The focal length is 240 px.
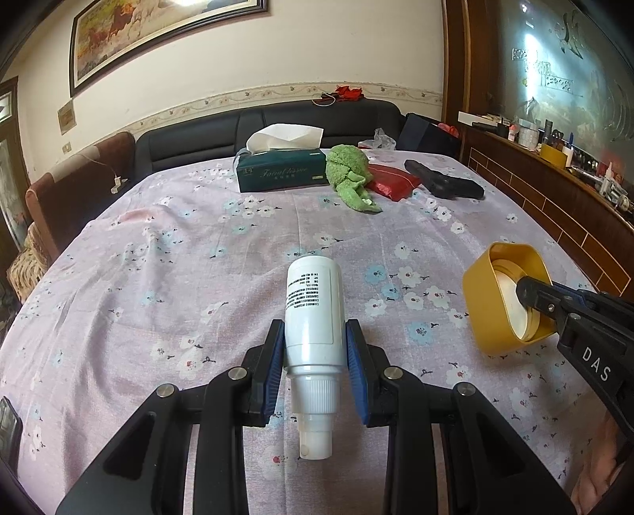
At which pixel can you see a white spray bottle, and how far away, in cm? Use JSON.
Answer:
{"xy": [312, 317], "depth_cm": 10.7}

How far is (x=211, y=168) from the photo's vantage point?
0.505 meters

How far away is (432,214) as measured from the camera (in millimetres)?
308

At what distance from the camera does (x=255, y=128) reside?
1.237 m

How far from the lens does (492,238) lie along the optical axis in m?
0.272

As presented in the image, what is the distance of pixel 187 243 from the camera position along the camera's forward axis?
277mm

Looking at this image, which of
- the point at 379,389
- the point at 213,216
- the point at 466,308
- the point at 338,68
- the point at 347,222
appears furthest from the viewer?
the point at 338,68

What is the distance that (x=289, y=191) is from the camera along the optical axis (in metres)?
0.367

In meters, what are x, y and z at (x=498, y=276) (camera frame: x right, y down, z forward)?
(0.124, 0.009, 0.131)

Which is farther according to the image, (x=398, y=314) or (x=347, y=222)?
(x=347, y=222)

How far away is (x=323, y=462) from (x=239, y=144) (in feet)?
4.902

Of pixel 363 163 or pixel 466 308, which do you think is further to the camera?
pixel 363 163

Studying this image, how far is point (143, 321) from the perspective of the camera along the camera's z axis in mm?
181

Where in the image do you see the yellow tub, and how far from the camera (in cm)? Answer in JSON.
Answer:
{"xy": [497, 300], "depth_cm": 10.2}

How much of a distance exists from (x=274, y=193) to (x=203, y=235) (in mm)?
127

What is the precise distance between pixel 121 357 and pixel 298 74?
5.584 feet

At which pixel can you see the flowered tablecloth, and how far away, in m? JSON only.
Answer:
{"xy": [158, 277], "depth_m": 0.226}

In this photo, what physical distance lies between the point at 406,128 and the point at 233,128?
999mm

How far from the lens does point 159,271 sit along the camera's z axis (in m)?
0.234

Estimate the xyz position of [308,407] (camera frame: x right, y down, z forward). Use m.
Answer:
(-0.003, 0.060, 0.089)
